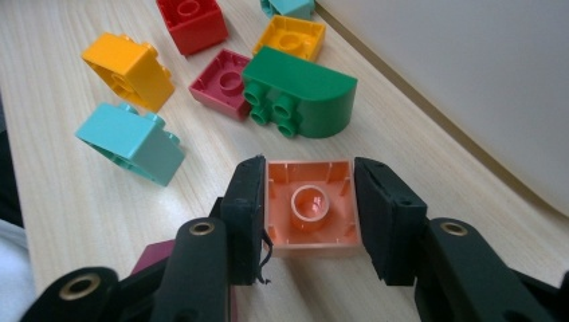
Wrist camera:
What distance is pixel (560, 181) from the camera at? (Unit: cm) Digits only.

10.3

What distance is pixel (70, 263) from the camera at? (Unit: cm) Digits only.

13.1

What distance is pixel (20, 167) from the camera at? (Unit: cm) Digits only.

15.6

